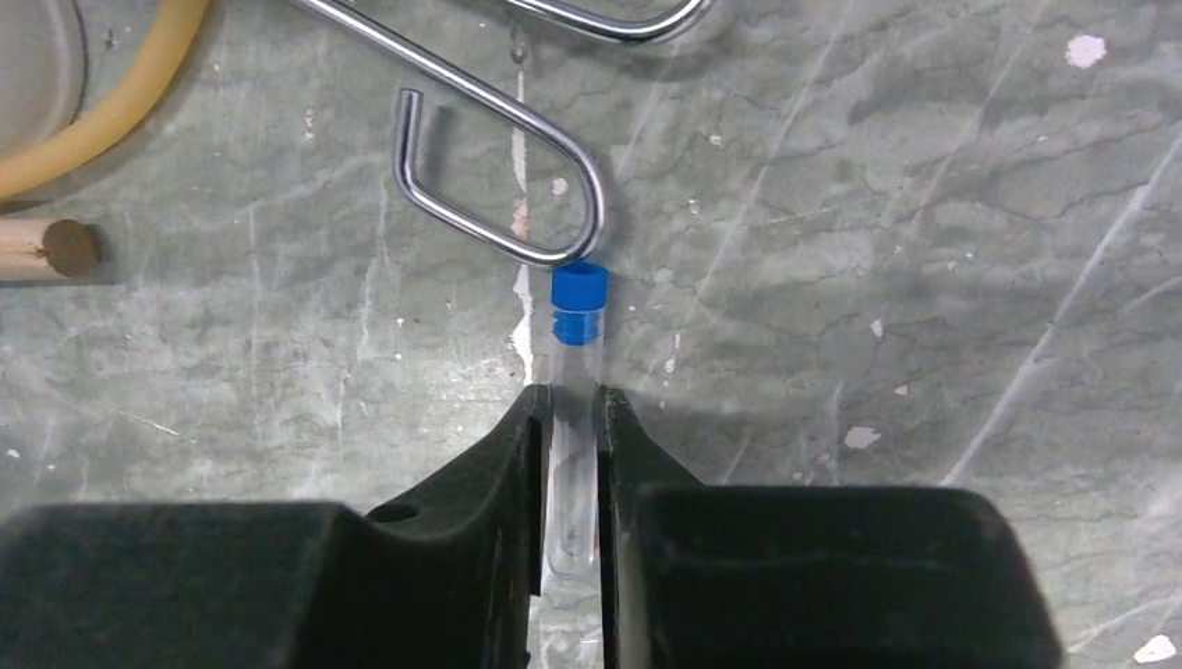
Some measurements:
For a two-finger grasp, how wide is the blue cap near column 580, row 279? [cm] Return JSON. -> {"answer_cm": 1.2}
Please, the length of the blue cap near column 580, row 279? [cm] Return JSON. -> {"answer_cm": 1.9}
